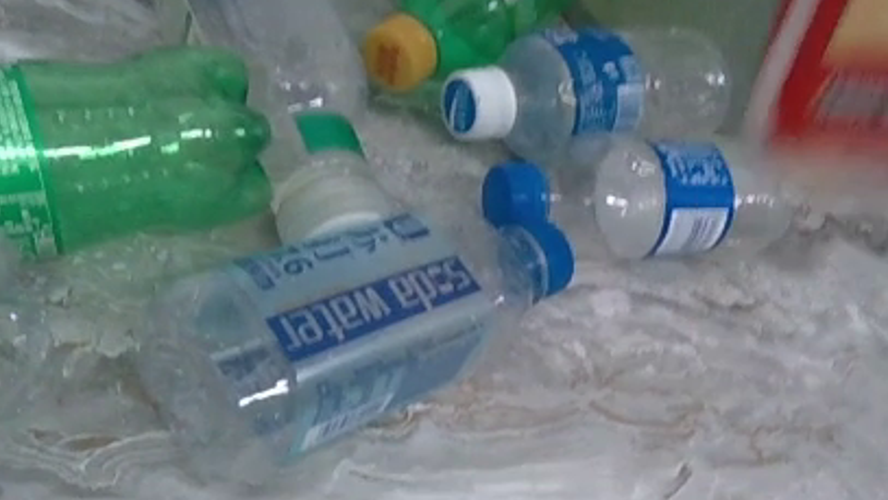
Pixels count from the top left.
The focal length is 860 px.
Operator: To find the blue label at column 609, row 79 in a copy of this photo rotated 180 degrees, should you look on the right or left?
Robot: left
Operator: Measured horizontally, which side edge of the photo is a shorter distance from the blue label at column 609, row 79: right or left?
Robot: right
